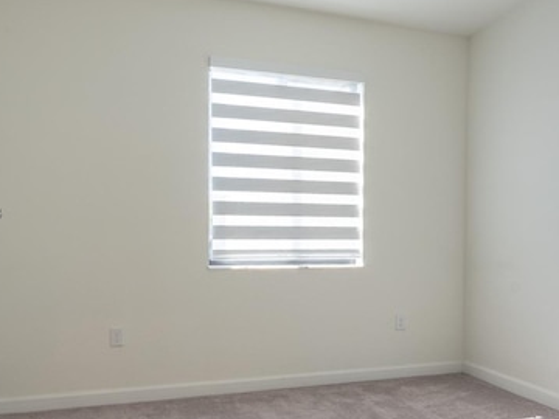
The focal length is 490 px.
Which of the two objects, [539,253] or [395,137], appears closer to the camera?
[539,253]

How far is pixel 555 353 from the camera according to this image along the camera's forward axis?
3144 millimetres

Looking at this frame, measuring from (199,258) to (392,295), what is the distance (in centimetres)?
155

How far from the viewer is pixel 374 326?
381 cm

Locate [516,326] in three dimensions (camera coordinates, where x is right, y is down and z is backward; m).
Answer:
(1.72, 0.85, -3.49)

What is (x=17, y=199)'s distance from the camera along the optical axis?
3.14m

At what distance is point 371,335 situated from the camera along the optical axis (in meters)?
3.80

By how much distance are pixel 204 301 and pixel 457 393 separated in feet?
6.24

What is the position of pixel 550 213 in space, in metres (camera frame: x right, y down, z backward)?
(1.82, 0.03, -3.22)

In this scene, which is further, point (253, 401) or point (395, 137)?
point (395, 137)

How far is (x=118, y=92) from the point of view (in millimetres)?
3313

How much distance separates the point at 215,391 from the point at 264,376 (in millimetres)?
366

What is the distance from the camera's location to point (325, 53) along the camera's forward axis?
3731mm

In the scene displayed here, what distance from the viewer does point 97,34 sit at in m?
3.28

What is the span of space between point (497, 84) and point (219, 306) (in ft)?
8.79

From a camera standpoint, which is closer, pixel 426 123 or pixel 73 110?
pixel 73 110

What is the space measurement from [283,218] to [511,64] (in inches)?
80.3

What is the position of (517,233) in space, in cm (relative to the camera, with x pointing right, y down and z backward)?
(173, 18, -351)

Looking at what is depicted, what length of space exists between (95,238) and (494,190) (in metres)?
2.92

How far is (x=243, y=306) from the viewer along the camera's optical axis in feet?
11.5

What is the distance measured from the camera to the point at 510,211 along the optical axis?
11.8ft
